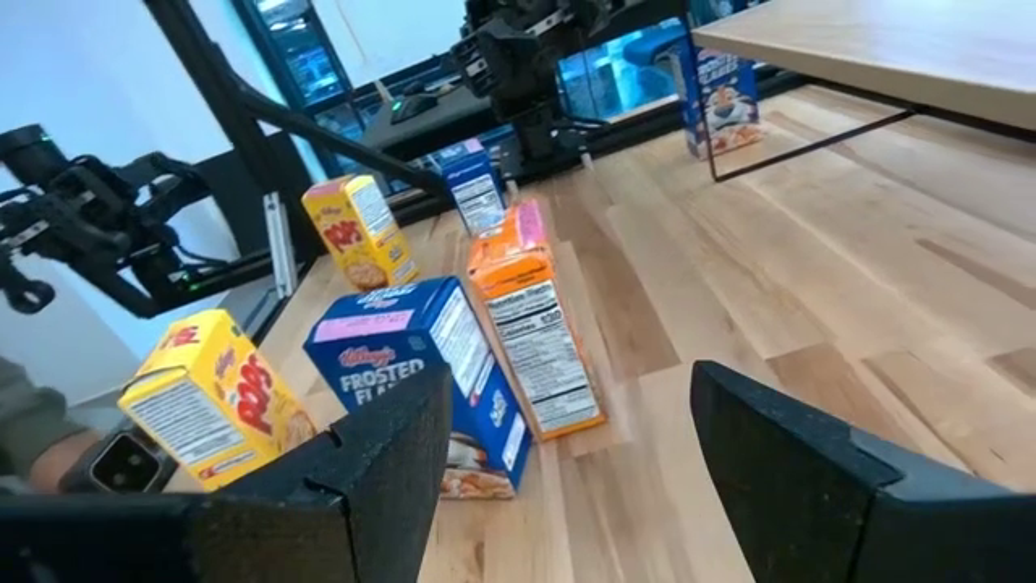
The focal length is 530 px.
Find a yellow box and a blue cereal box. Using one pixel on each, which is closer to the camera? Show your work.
Yellow box: at (206, 397), depth ≈ 28.3 cm
Blue cereal box: at (729, 96), depth ≈ 55.8 cm
Compare the depths: 28.3 < 55.8
Closer: yellow box
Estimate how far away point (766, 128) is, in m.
0.610
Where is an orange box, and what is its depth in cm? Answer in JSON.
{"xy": [512, 259], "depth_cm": 25.6}
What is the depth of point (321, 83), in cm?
337.9
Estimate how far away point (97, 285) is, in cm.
65.7
